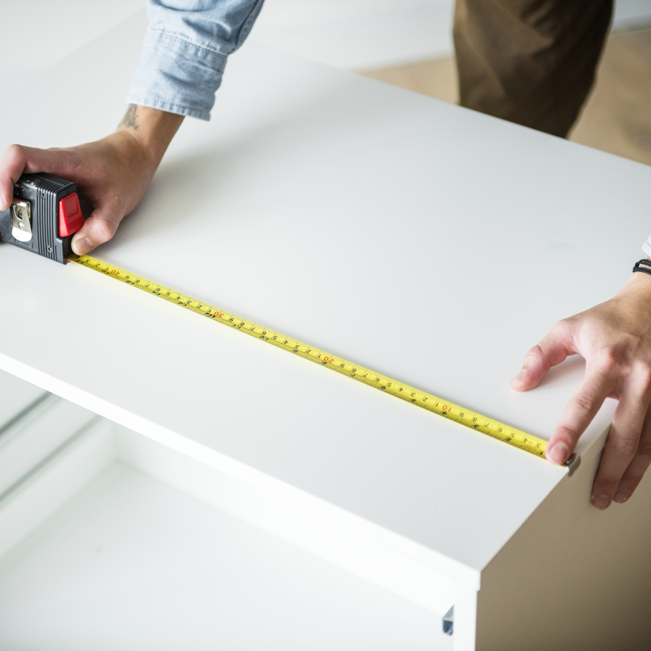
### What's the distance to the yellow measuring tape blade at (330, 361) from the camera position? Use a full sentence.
The yellow measuring tape blade at (330, 361) has a depth from the camera of 98.2 cm.

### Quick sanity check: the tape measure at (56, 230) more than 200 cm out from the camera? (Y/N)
N

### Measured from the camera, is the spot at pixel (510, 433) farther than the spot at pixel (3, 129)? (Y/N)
N

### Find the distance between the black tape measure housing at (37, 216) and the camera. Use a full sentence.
The black tape measure housing at (37, 216) is at a depth of 106.2 cm.

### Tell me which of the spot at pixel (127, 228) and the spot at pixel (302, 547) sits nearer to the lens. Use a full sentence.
Between the spot at pixel (127, 228) and the spot at pixel (302, 547), the lens is nearest to the spot at pixel (127, 228).

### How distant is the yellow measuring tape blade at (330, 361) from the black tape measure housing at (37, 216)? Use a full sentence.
The black tape measure housing at (37, 216) and the yellow measuring tape blade at (330, 361) are 26.7 cm apart.

